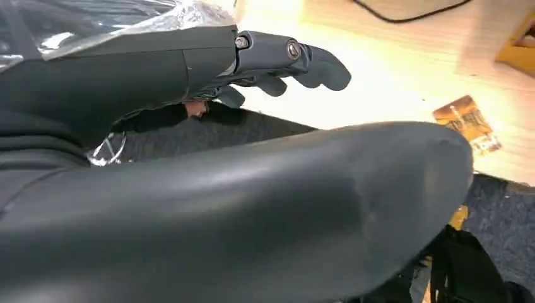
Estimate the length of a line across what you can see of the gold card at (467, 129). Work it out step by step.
Real size ~ 7.9 cm
Edges: (451, 104), (483, 155)
Apparent size = sqrt((483 - 451)**2 + (155 - 104)**2) = 60 px
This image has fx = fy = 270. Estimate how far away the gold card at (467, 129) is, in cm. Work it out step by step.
Depth = focal length * real size / apparent size = 270 * 7.9 / 60 = 35.5 cm
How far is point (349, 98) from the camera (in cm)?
41.7
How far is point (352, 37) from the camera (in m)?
0.421
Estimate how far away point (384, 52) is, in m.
0.402
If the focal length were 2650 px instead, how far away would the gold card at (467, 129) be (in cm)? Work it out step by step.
Depth = focal length * real size / apparent size = 2650 * 7.9 / 60 = 348.9 cm
